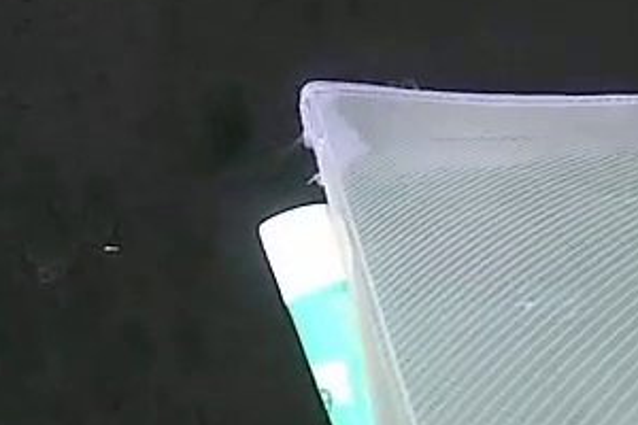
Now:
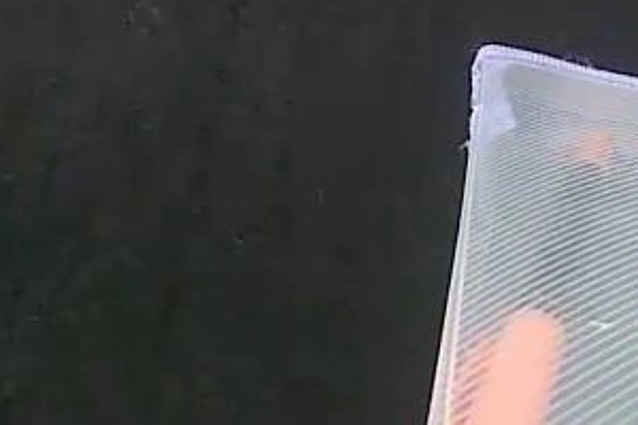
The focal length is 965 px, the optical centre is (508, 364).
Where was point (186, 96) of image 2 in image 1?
out of view
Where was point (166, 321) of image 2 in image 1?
out of view
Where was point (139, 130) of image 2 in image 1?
out of view
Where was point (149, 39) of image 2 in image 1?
out of view
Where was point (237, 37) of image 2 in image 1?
out of view
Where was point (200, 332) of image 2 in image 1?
out of view
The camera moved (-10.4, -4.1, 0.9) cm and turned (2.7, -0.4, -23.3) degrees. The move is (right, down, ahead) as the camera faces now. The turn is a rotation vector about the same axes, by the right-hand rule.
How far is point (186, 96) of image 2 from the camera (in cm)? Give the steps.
Same point in image 1: out of view, so can't triangulate
Estimated depth ≈ 24.4 cm
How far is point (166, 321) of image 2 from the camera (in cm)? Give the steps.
Same point in image 1: out of view, so can't triangulate
Estimated depth ≈ 24.2 cm
